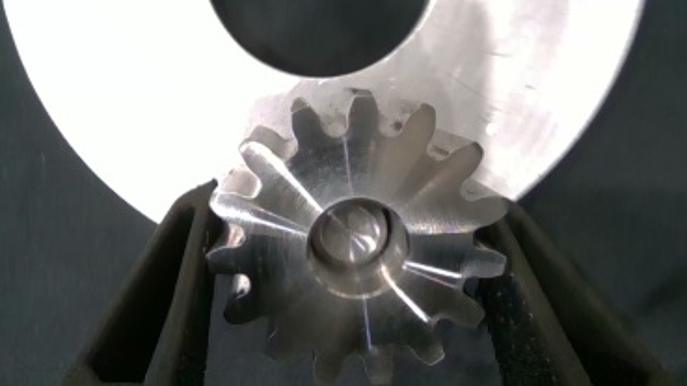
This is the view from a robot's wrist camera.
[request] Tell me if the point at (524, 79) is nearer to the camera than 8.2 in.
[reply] yes
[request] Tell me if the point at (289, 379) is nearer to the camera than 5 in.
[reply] no
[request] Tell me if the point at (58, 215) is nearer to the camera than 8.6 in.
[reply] yes
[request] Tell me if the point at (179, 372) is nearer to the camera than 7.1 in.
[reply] yes
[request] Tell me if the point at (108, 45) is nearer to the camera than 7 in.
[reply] yes
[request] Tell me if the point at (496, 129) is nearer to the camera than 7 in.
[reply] yes
